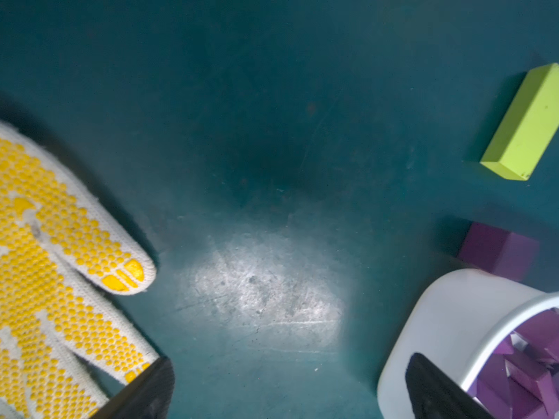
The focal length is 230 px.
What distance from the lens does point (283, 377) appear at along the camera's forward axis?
6.94 inches

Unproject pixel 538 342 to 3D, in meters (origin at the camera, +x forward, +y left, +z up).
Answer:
(0.155, -0.187, -0.089)

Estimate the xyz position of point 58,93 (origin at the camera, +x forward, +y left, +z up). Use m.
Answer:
(0.124, 0.108, 0.053)

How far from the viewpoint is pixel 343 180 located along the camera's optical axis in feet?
0.501

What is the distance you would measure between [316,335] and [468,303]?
0.344 feet

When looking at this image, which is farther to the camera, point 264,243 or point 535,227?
point 535,227

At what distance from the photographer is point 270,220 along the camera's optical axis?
0.151 m

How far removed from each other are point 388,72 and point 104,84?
0.155m

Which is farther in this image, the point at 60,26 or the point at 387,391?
the point at 387,391

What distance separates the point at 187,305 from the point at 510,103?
0.830ft

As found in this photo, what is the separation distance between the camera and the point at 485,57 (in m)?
0.150

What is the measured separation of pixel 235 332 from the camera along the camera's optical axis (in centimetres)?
16.3

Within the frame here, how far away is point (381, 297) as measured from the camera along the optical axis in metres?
0.175

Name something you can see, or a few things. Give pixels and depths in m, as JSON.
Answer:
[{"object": "yellow-dotted knit work glove", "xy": [31, 236], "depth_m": 0.128}, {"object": "lime green oblong block", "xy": [531, 123], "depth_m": 0.146}]

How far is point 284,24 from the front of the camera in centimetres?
13.1

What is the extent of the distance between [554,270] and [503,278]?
102mm

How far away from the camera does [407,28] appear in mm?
140

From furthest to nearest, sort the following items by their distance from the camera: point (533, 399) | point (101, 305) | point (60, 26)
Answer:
1. point (533, 399)
2. point (101, 305)
3. point (60, 26)
